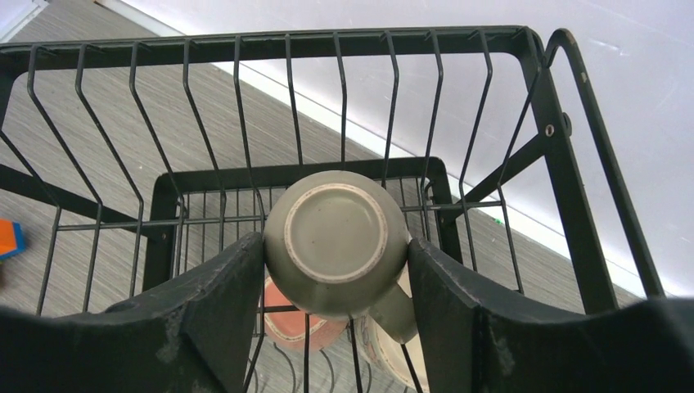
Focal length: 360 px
[request] is the point at (194,262) nearer to camera compared to the point at (385,232)
(yes/no)
[reply] no
[request] In this photo, does the point at (381,103) lie less than 6in from the point the shot was taken from? (yes/no)
[reply] no
[request] please estimate depth for the point at (691,187)
[reply] 10.4in
